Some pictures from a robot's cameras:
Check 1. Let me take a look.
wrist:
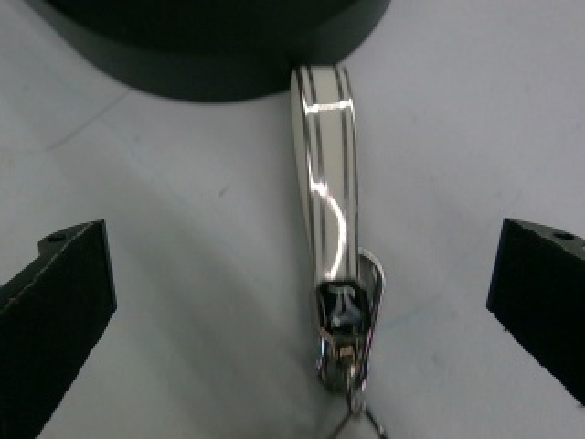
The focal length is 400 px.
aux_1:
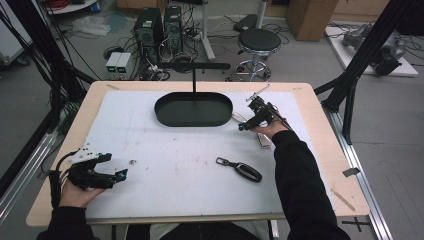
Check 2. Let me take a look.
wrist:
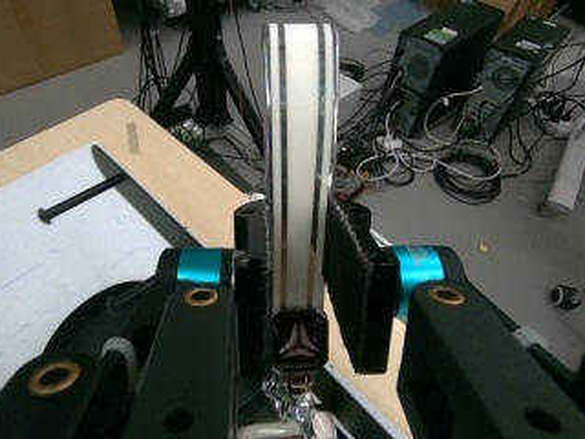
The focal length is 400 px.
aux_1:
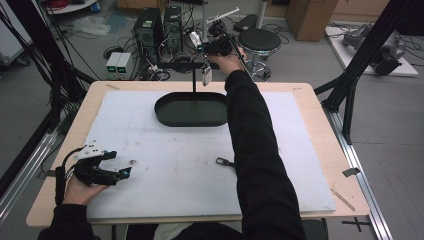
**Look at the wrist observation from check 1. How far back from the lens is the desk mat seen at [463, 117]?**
About 153 millimeters.

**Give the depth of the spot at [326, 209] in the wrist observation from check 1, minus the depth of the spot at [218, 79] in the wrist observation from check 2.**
-1198 millimeters.

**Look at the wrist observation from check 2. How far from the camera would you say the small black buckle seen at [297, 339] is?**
About 109 millimeters.

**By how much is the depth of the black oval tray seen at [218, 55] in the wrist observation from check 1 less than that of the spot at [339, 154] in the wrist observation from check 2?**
1279 millimeters.

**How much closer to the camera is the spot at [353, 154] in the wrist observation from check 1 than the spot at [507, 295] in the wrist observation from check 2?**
995 millimeters.

